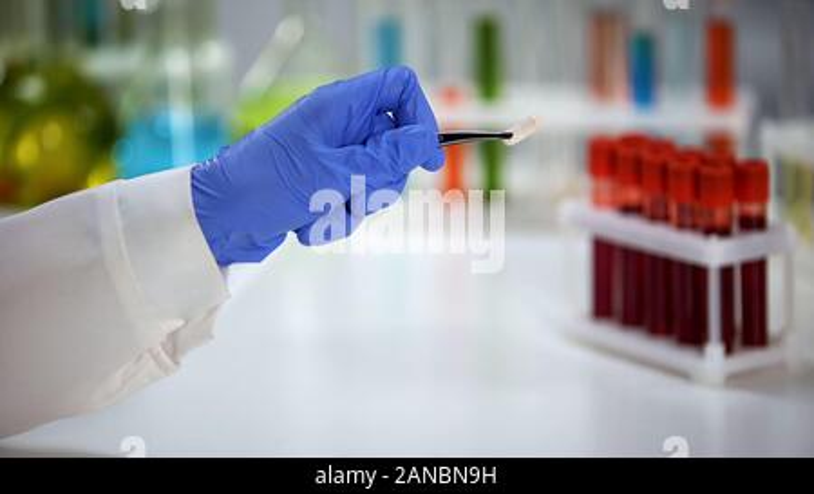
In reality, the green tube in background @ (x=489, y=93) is 0.02 m wide.
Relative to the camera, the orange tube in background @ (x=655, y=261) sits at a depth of 1.36 m.
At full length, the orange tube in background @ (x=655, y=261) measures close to 0.11 m.
